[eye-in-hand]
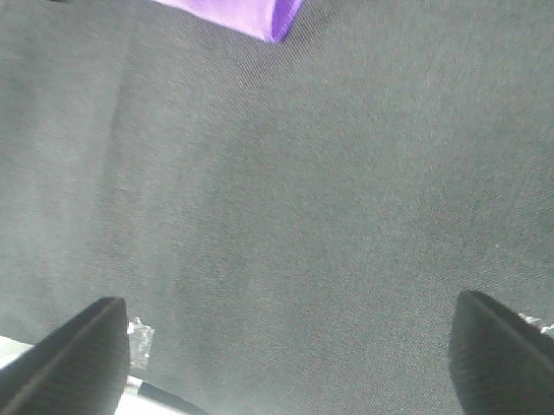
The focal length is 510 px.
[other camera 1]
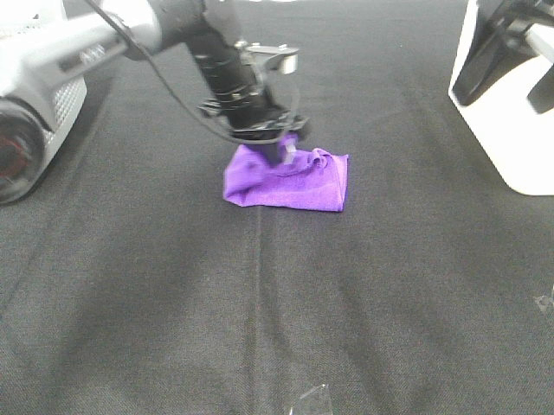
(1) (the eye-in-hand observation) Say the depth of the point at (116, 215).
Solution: 40.2 centimeters, roughly.
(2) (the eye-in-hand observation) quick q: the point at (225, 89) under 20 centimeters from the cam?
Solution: no
